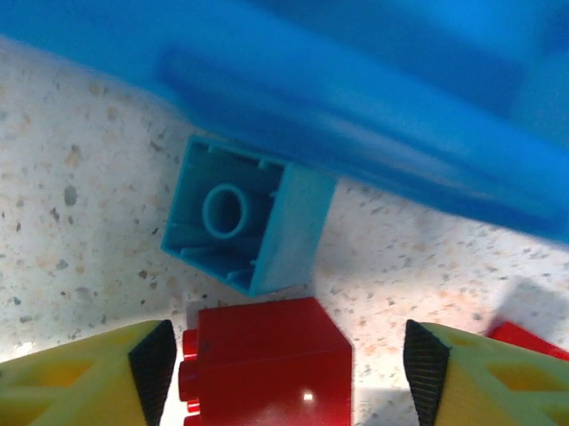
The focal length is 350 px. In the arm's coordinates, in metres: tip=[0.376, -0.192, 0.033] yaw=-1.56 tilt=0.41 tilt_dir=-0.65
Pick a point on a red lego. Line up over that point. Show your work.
Red lego: pixel (269, 363)
Spot straight below the gripper: (289, 339)
Gap right in the picture ≈ -0.008 m
Gap up in the picture ≈ 0.001 m
Picture right, in the arm's axes = (cos(yaw), sin(yaw)) = (cos(-1.56), sin(-1.56)) = (0.011, -1.000)
Picture up, in the arm's axes = (-sin(yaw), cos(yaw)) = (1.000, 0.011)
Move = gap right × picture right + gap up × picture up = -0.008 × (0.011, -1.000) + 0.001 × (1.000, 0.011) = (0.001, 0.008) m
Goal = tip + move = (0.376, -0.192) + (0.001, 0.008) = (0.377, -0.184) m
Distance to move = √(0.001² + 0.008²) = 0.008 m
Lined up to begin with (within 0.02 m)? 0.008 < 0.02, so yes
